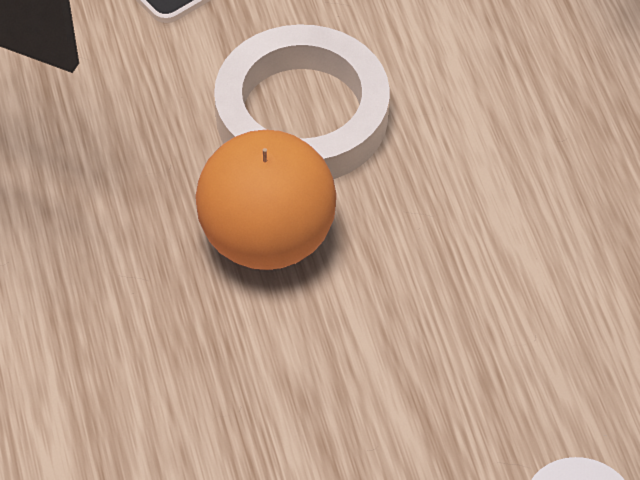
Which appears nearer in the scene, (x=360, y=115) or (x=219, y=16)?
(x=360, y=115)

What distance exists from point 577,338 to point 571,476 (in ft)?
0.338

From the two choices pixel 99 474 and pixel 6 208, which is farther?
pixel 6 208

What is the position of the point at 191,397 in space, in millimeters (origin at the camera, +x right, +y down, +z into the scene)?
(-74, 91, 1025)

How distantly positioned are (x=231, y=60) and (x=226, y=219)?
15.2 centimetres

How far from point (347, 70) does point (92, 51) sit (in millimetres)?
170

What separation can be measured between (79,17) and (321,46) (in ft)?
0.555

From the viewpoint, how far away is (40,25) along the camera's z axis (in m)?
0.968

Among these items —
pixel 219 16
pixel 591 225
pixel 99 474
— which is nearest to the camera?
pixel 99 474

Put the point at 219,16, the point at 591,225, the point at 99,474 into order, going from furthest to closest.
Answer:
1. the point at 219,16
2. the point at 591,225
3. the point at 99,474

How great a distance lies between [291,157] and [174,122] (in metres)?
0.136

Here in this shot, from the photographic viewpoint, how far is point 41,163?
3.673ft

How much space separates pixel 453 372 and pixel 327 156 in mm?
159

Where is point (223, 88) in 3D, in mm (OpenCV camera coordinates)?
(-61, -96, 1124)

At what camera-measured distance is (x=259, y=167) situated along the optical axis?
1023 millimetres

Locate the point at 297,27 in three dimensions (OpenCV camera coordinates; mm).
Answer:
(-15, -138, 1154)

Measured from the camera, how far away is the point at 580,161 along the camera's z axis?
1.124 meters

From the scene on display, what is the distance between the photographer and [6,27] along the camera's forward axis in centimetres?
98.4

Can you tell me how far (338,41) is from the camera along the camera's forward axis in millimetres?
1147

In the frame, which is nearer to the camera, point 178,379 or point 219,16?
point 178,379

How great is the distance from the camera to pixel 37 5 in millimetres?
955

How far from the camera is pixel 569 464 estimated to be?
0.982m

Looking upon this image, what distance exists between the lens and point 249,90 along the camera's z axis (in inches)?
45.28
